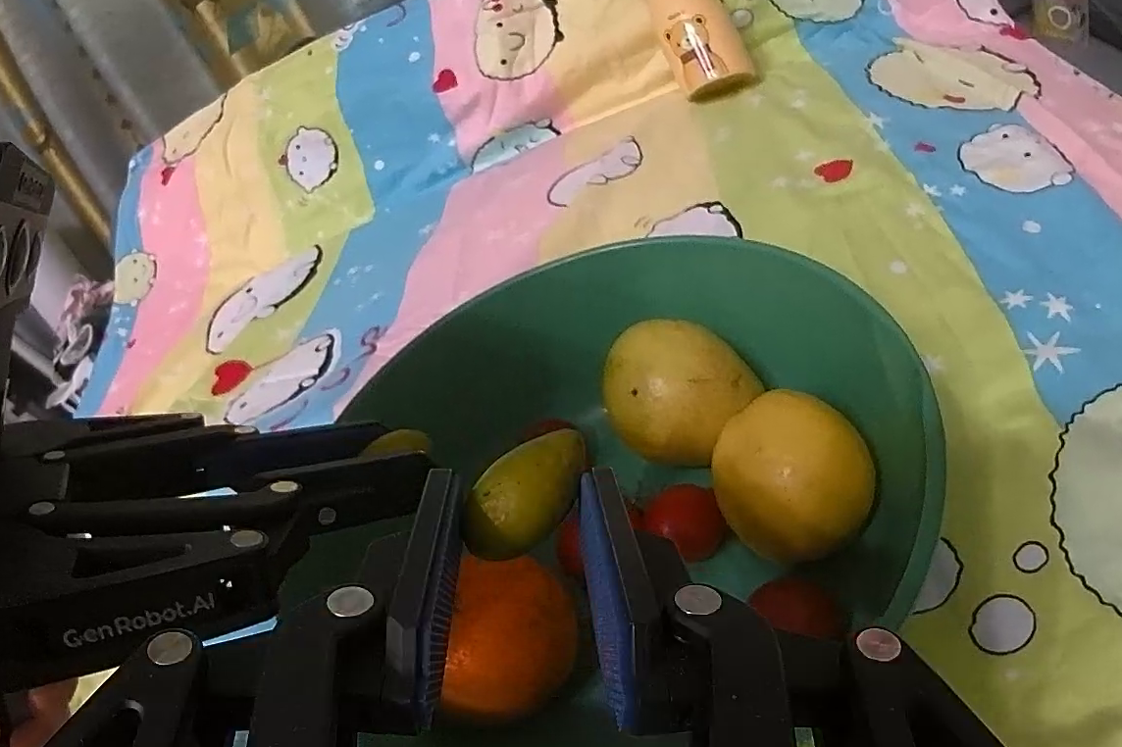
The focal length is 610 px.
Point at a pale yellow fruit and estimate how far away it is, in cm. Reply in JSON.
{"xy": [673, 383], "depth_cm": 20.8}
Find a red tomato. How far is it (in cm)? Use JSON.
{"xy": [684, 511], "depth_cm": 19.5}
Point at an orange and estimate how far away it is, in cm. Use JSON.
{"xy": [515, 626], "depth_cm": 16.5}
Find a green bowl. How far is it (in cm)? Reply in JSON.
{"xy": [521, 352], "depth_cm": 26.0}
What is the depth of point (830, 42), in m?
0.466
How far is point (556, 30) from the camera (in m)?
0.533
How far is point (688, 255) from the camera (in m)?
0.221
